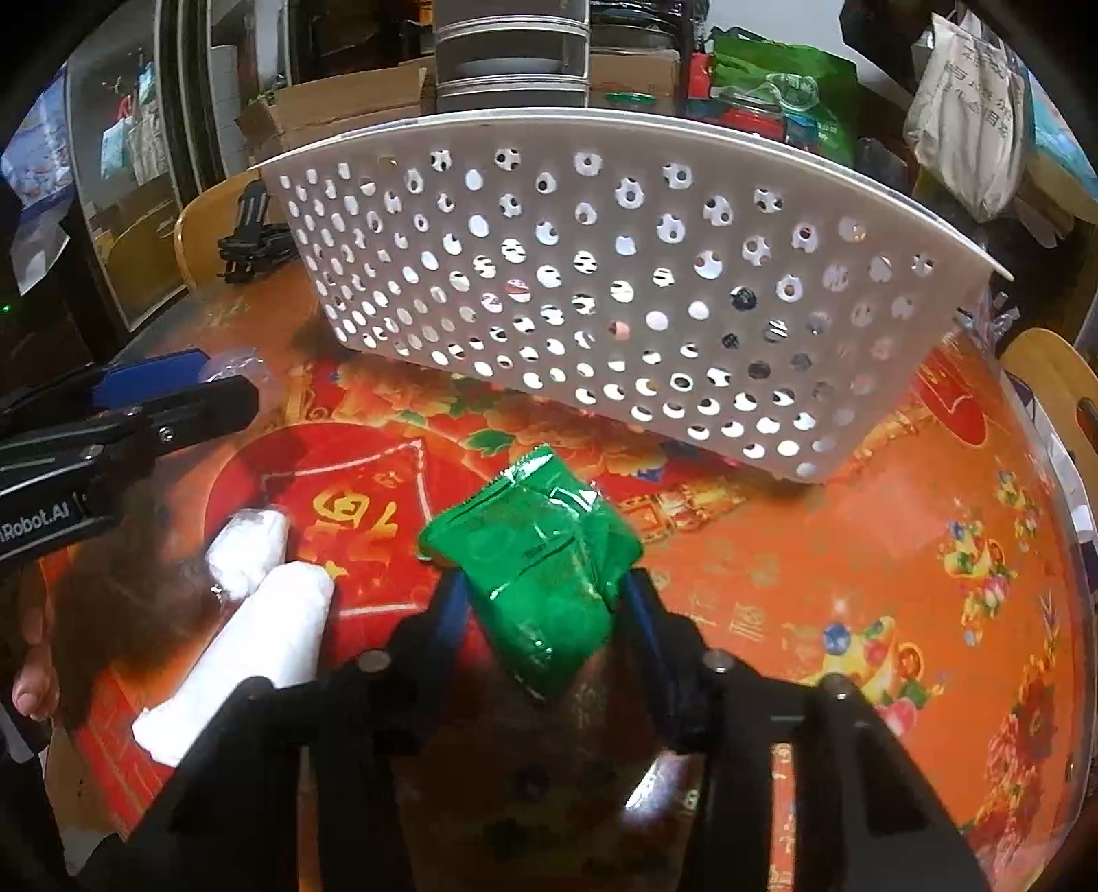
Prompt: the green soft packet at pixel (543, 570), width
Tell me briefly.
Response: 5.0 cm or so.

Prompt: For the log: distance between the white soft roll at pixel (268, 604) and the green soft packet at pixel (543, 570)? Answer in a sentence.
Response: It's about 8.4 cm.

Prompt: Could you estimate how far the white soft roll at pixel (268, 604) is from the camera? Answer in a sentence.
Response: The white soft roll at pixel (268, 604) sits about 10.2 cm away.

